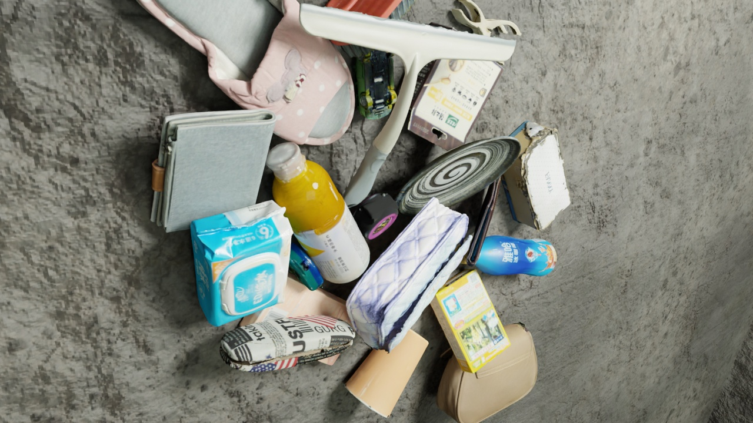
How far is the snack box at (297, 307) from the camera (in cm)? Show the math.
Endpoints: (242, 317), (336, 360)
Real span ≈ 13.0 cm
Span in the image = √((336 − 242)² + (360 − 317)²) = 103 px
Focal length ≈ 540 px
Distance from the camera = focal length × real span / span in the image = 540 × 13.0 / 103 = 68.2 cm
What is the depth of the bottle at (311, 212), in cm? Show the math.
Endpoints: (276, 144), (353, 281)
Real span ≈ 17.5 cm
Span in the image = √((353 − 276)² + (281 − 144)²) = 157 px
Distance from the camera = focal length × real span / span in the image = 540 × 17.5 / 157 = 60.2 cm
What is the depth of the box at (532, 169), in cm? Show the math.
Endpoints: (522, 123), (543, 229)
Real span ≈ 17.2 cm
Span in the image = √((543 − 522)² + (229 − 123)²) = 108 px
Distance from the camera = focal length × real span / span in the image = 540 × 17.2 / 108 = 86.0 cm
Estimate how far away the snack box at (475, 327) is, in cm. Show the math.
Endpoints: (451, 281), (489, 361)
Real span ≈ 14.0 cm
Span in the image = √((489 − 451)² + (361 − 281)²) = 89 px
Distance from the camera = focal length × real span / span in the image = 540 × 14.0 / 89 = 84.9 cm
